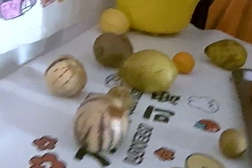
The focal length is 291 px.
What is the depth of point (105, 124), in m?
0.230
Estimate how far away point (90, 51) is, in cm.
46.9
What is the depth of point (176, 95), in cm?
37.3
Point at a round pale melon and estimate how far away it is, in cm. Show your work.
Location: (65, 81)
Opposite edges: (56, 59), (74, 96)
Size in the image = √((74 − 56)² + (96 − 59)²) = 41 px
True size ≈ 4.6 cm
Depth = focal length × true size ÷ size in the image = 291 × 4.6 ÷ 41 = 32.6 cm
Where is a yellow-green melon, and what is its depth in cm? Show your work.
Location: (148, 70)
Opposite edges: (126, 59), (172, 84)
Size in the image = √((172 − 126)² + (84 − 59)²) = 52 px
True size ≈ 6.4 cm
Depth = focal length × true size ÷ size in the image = 291 × 6.4 ÷ 52 = 35.8 cm
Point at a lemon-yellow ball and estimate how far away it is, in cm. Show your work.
Location: (114, 20)
Opposite edges: (99, 19), (129, 22)
Size in the image = √((129 − 99)² + (22 − 19)²) = 30 px
True size ≈ 6.0 cm
Depth = focal length × true size ÷ size in the image = 291 × 6.0 ÷ 30 = 58.2 cm
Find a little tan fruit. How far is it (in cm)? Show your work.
Location: (233, 143)
Opposite edges: (222, 153), (243, 132)
Size in the image = √((243 − 222)² + (153 − 132)²) = 30 px
True size ≈ 2.8 cm
Depth = focal length × true size ÷ size in the image = 291 × 2.8 ÷ 30 = 27.2 cm
